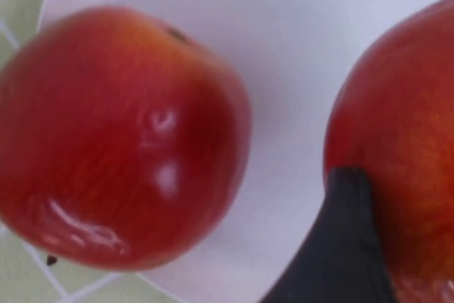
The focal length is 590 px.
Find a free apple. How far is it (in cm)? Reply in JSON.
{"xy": [113, 136], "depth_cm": 15.7}
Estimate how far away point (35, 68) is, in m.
0.165
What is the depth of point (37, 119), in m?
0.158
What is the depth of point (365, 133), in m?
0.108
